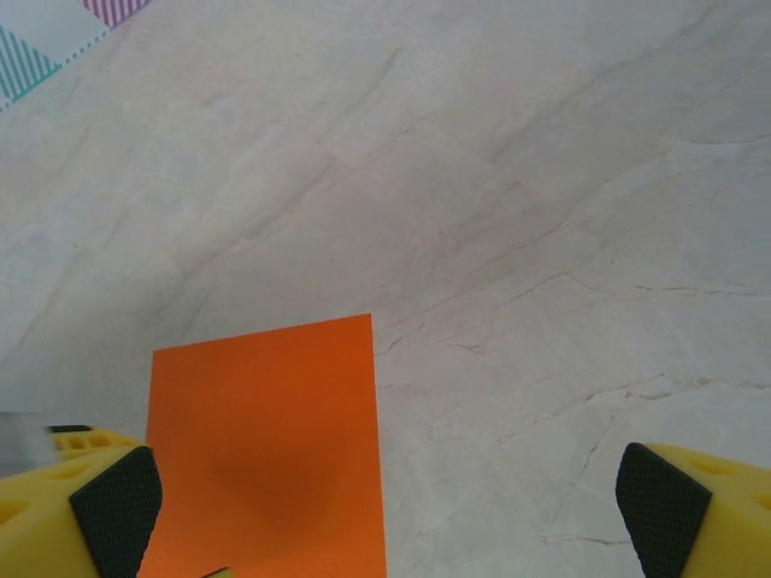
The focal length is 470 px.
- gap fingertips the orange sheet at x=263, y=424: 0.241 metres
